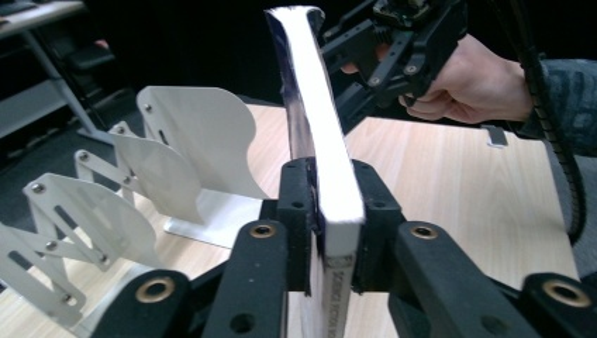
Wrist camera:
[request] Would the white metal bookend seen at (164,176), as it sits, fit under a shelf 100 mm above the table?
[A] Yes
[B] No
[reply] B
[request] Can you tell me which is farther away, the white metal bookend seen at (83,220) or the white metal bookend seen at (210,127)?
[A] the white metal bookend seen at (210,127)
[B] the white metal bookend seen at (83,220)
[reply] A
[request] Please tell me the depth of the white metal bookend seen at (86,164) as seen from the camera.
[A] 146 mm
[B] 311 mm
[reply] B
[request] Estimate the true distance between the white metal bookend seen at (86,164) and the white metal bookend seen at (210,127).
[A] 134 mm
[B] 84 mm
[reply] A
